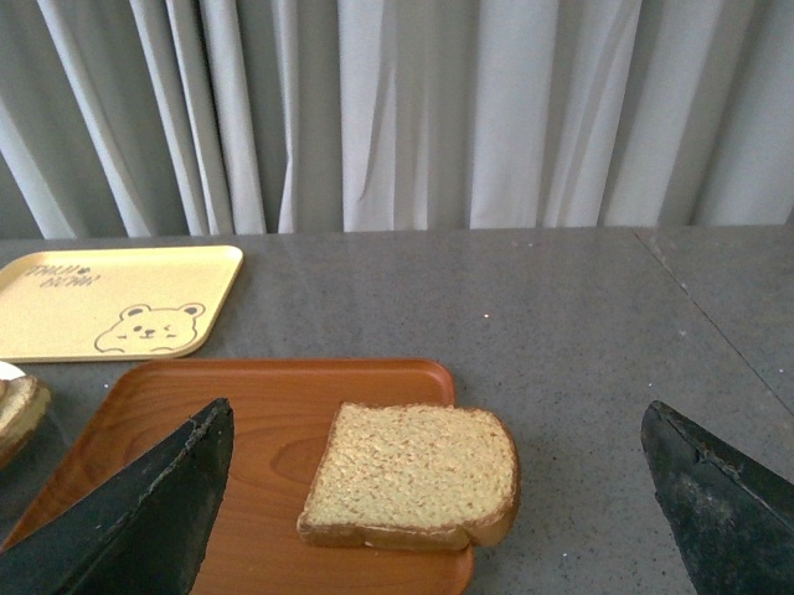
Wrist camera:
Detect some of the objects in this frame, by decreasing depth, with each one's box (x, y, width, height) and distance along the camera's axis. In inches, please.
1. white curtain: [0, 0, 794, 238]; 25.4 in
2. white plate: [0, 361, 26, 20]; 17.2 in
3. brown tray: [5, 359, 469, 236]; 16.8 in
4. bread slice: [0, 376, 51, 93]; 14.1 in
5. bread slice: [298, 403, 222, 147]; 13.4 in

